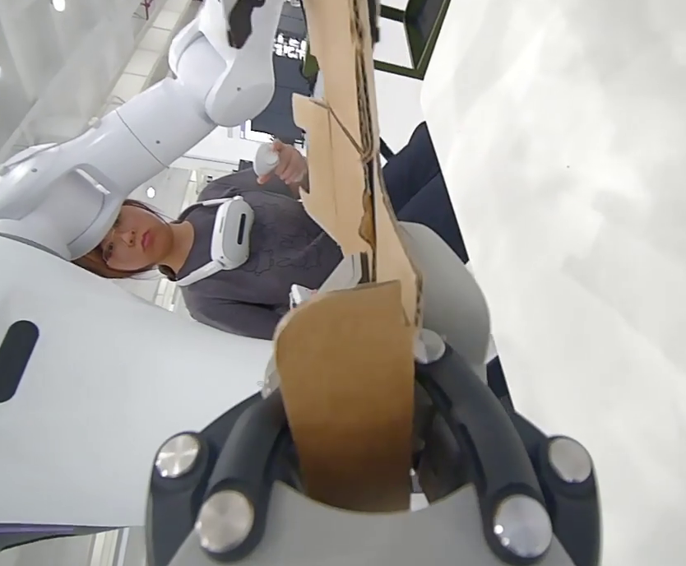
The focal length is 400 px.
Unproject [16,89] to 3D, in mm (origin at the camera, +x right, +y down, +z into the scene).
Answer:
(-3868, -2274, 4603)

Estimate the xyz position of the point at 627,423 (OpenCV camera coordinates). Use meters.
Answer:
(0.191, 0.097, 0.247)

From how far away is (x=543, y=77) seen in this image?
0.335 m

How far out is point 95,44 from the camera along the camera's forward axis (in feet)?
17.576

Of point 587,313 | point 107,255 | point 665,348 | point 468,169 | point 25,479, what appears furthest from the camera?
point 107,255

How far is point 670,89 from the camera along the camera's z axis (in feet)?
0.684

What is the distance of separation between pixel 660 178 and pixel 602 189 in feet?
0.165

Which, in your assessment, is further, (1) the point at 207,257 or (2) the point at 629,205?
(1) the point at 207,257

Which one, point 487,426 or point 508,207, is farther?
point 508,207

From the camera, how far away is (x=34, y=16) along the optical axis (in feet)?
14.886

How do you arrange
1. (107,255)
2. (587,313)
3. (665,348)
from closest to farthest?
(665,348), (587,313), (107,255)

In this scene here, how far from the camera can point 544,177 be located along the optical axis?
33.8 centimetres

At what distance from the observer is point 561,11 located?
305 mm

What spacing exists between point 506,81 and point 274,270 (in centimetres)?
67.9

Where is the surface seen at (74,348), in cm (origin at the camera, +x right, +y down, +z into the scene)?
(-24.6, 5.9, 38.2)

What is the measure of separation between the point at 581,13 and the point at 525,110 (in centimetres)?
9.9

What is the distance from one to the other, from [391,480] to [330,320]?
43 mm

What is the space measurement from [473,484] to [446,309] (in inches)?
1.83

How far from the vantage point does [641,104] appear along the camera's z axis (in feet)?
0.756

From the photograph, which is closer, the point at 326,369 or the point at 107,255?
the point at 326,369

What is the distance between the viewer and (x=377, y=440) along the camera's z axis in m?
0.083

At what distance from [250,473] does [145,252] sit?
3.071 ft

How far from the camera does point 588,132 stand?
28.1 centimetres
